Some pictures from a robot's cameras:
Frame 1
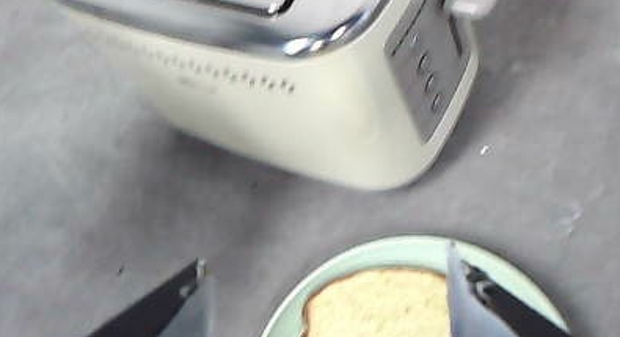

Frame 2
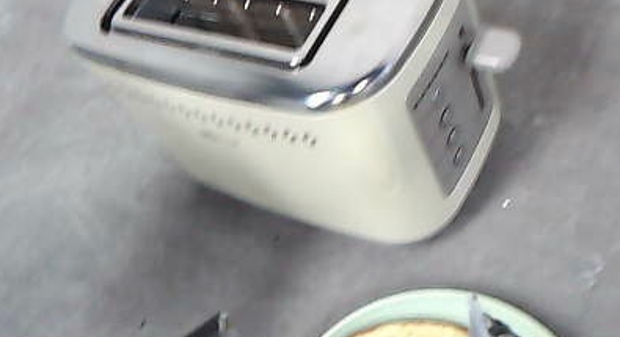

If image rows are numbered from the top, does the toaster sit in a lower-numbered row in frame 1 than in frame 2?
Yes.
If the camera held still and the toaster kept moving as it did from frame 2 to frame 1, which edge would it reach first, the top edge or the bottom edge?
The top edge.
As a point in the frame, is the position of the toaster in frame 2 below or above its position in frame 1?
Below.
